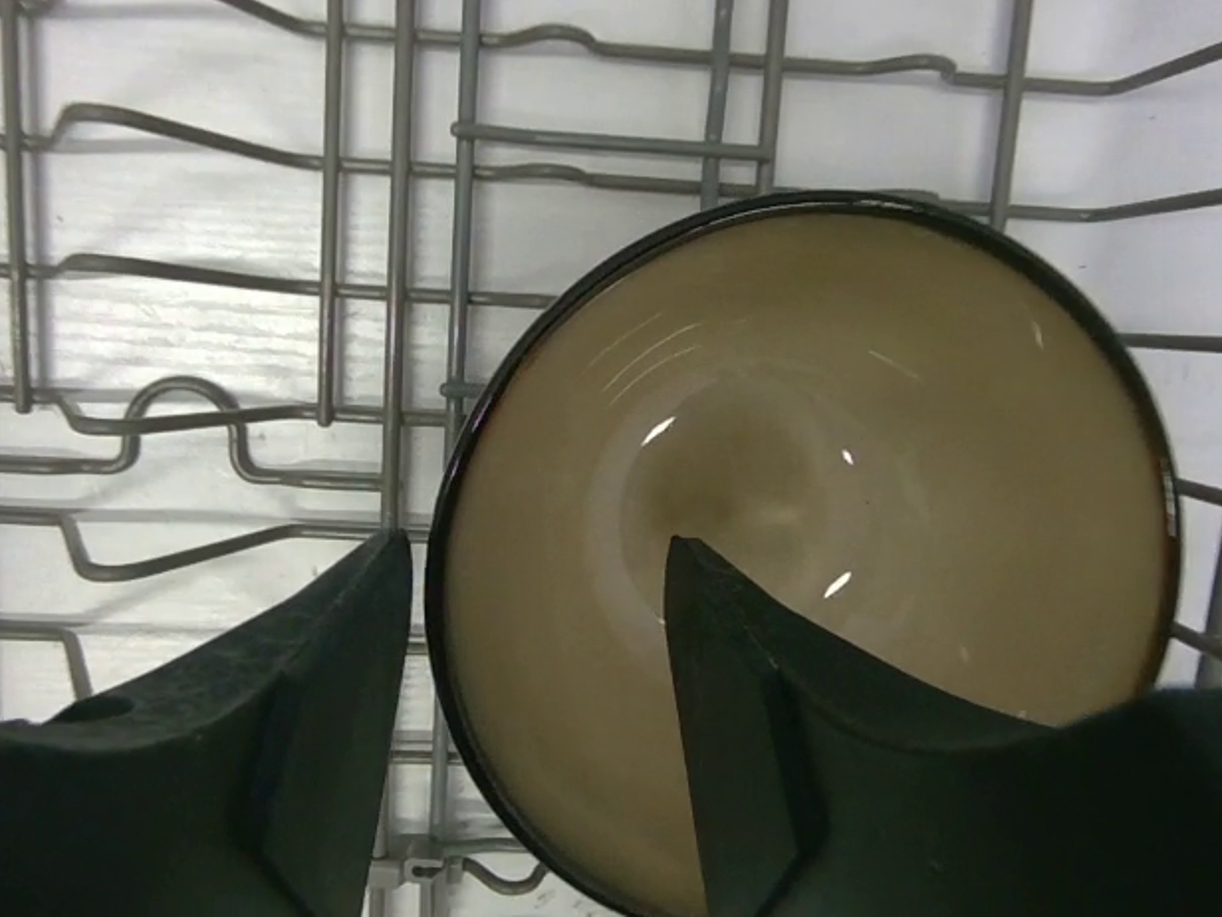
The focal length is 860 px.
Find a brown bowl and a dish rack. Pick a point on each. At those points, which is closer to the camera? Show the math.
Brown bowl: pixel (824, 390), depth ≈ 16.6 cm
Dish rack: pixel (205, 197), depth ≈ 19.8 cm
Depths: 16.6 < 19.8
Closer: brown bowl
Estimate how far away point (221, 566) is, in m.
0.212
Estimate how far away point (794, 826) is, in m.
0.070
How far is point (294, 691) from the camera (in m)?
0.080
